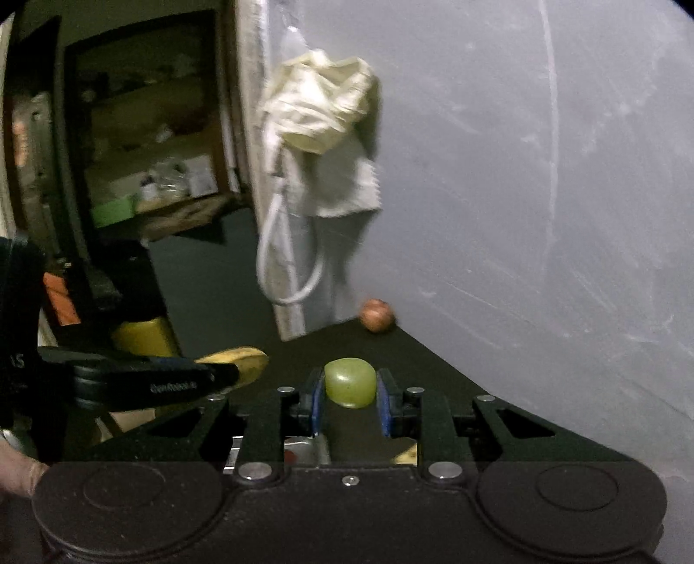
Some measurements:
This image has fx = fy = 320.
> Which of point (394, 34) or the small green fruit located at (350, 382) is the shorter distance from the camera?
the small green fruit located at (350, 382)
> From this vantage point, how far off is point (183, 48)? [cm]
132.8 centimetres
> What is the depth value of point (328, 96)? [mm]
477 millimetres
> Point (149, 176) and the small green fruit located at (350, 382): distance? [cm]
209.4 centimetres
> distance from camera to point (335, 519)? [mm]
43 millimetres
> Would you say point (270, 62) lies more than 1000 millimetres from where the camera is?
no
